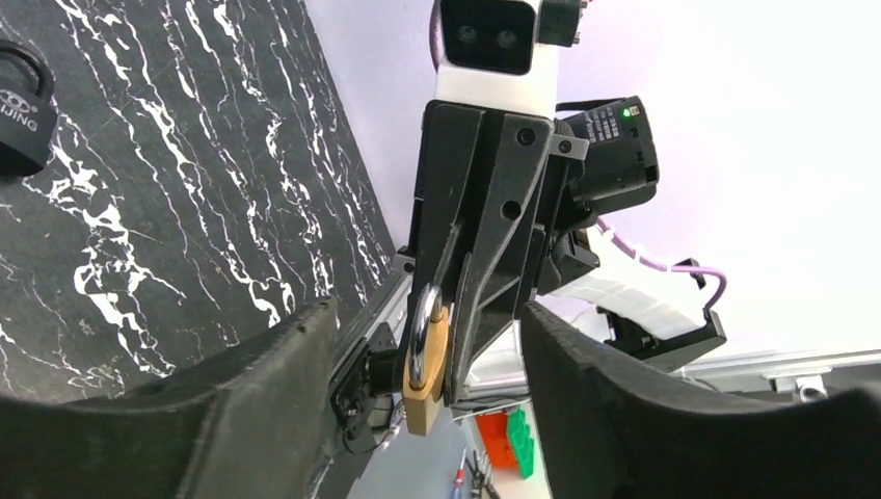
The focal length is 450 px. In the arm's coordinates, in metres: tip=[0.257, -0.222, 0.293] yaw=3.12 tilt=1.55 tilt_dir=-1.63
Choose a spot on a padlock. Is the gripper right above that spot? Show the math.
Padlock: at (28, 114)
Going straight down, the gripper lands: left of the image
Gap right in the image ≈ -0.057 m (measured parallel to the ground, though from here the point appears right of the landing spot)
Gap up in the image ≈ 0.166 m
Image right, in the arm's axes = (cos(yaw), sin(yaw)) = (cos(3.12), sin(3.12)) = (-1.000, 0.022)
Image up, in the arm's axes = (-sin(yaw), cos(yaw)) = (-0.022, -1.000)
Move = gap right × image right + gap up × image up = -0.057 × (-1.000, 0.022) + 0.166 × (-0.022, -1.000) = (0.053, -0.167) m
Goal = tip + move = (0.257, -0.222) + (0.053, -0.167) = (0.310, -0.389) m
Length of the move = √(0.053² + (-0.167)²) = 0.175 m
Lined up (within 0.02 m)? 0.175 ≥ 0.02, so no
